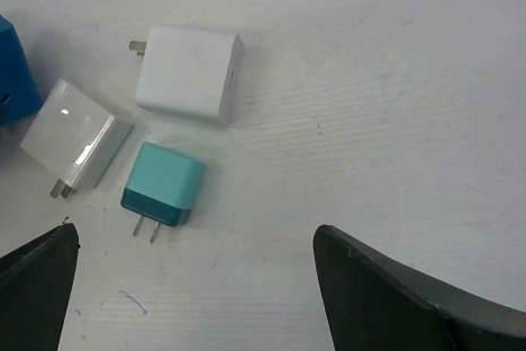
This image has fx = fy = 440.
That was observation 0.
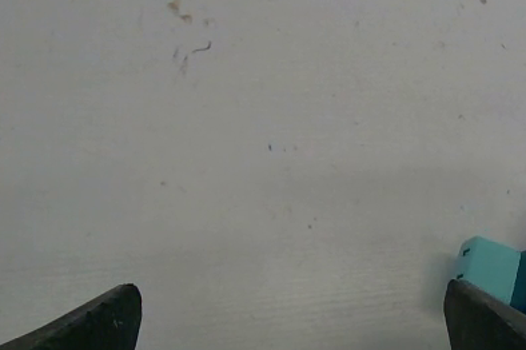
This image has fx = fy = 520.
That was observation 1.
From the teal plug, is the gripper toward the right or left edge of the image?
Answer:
left
